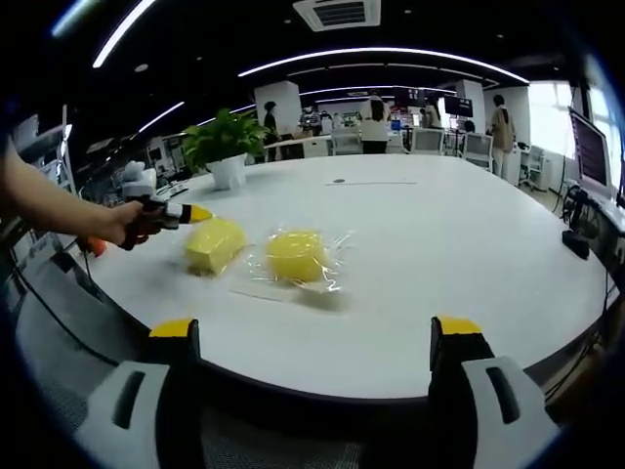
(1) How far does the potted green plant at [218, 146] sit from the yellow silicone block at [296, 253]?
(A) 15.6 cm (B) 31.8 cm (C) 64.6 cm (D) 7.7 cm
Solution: (C) 64.6 cm
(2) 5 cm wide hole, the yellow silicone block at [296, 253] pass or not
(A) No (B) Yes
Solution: (A) No
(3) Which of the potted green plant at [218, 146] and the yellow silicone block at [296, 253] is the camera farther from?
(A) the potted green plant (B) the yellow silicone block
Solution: (A) the potted green plant
